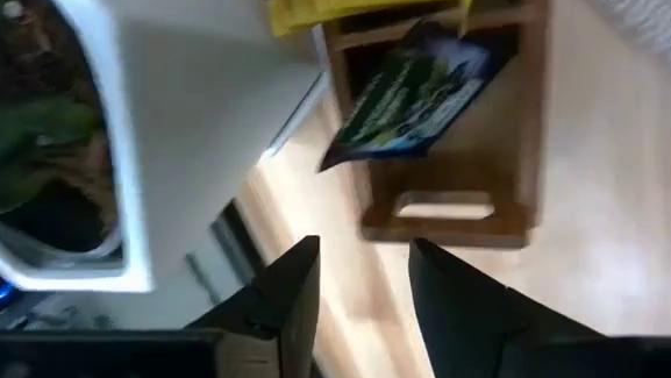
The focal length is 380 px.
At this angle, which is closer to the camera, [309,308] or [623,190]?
[309,308]

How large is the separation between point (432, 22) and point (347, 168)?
0.361 feet

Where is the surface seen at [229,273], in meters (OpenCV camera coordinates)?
(-0.087, 0.070, 0.311)

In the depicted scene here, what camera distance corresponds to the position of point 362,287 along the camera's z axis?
10.75 inches

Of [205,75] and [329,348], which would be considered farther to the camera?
[329,348]

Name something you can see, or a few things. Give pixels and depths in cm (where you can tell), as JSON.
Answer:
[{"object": "wooden tray", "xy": [509, 154], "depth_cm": 17.4}, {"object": "white pot", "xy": [197, 119], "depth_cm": 10.4}, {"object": "dark blue sachet", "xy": [411, 90]}]

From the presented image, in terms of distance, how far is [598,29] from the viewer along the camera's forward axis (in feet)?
0.485

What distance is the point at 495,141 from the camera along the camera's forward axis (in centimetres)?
17.4

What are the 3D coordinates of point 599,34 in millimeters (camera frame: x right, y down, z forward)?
(106, -62, 149)

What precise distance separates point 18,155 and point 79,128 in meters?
0.016

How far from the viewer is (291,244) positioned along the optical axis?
279mm

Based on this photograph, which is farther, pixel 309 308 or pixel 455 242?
pixel 455 242

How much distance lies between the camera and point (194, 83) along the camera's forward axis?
9.9cm

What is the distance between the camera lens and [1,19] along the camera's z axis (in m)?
0.095

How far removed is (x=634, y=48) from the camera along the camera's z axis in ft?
0.478

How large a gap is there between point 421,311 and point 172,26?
0.297ft

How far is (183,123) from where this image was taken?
98 mm

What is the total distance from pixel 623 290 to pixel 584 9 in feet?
0.477
